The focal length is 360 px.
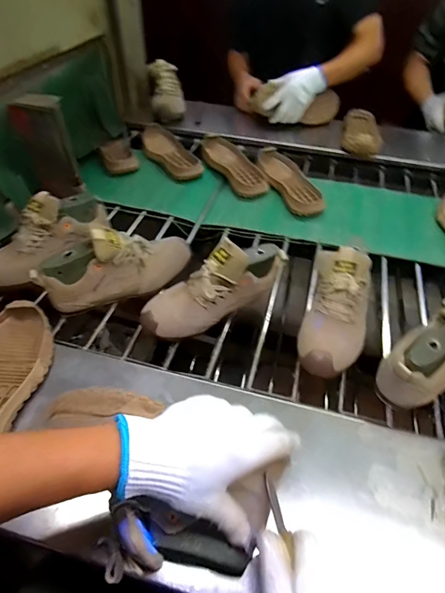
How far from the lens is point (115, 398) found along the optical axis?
38.8 cm

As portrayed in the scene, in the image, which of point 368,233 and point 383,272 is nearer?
point 383,272

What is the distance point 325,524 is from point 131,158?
93.7cm

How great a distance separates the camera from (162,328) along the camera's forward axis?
22.59 inches

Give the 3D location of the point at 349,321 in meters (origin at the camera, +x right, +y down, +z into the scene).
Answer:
(0.203, 0.040, 0.573)

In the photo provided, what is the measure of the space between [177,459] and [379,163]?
1.02 meters

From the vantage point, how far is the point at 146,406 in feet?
1.26

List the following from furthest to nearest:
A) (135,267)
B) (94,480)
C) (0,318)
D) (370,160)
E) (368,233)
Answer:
(370,160) > (368,233) > (135,267) > (0,318) > (94,480)

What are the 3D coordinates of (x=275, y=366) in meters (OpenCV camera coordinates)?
(0.151, 0.201, 1.021)

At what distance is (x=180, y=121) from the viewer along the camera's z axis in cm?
116.6

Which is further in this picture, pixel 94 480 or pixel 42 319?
pixel 42 319

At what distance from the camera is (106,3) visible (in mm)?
972

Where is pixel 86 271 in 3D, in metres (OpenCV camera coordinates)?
(-0.231, -0.042, 0.605)

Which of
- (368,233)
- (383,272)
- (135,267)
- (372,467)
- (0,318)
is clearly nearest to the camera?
(372,467)

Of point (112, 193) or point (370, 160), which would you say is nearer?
point (112, 193)

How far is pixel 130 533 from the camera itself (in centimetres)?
33.1

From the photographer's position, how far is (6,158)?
2.426 ft

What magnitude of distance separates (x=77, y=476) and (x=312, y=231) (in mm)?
707

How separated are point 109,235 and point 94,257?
4.4 centimetres

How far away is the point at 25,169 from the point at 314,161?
772mm

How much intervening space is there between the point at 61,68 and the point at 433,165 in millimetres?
1004

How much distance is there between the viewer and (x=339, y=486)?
435mm

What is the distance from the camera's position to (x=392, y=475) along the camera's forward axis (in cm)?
44.6
